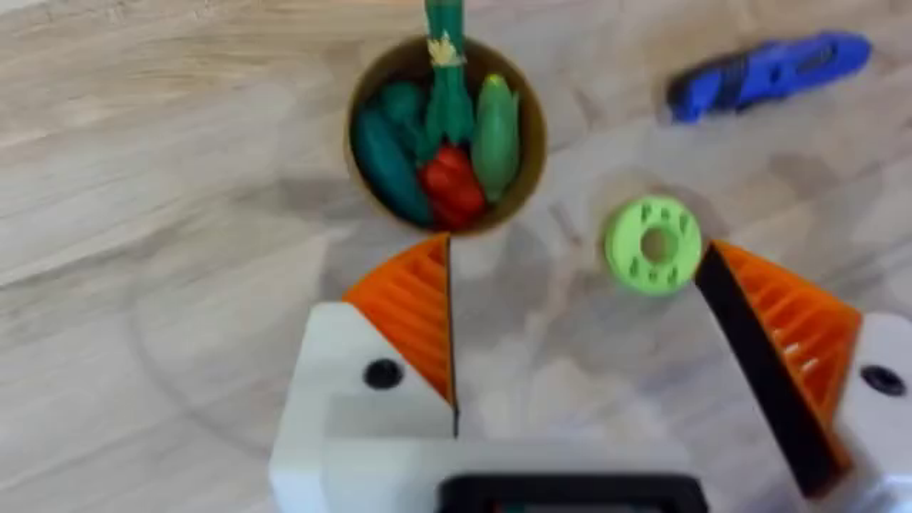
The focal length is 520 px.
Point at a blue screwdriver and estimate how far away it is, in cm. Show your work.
Pixel: (771, 71)
Opposite edges: (759, 46), (777, 100)
Size in the image = √((777 - 759)² + (100 - 46)²) = 57 px
True size ≈ 5.8 cm
Distance from the camera = focal length × true size / size in the image = 520 × 5.8 / 57 = 52.9 cm
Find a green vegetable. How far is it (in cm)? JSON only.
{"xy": [445, 136], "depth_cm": 39.3}
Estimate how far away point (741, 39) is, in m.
0.538
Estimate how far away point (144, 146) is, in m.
0.411
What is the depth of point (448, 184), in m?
0.389
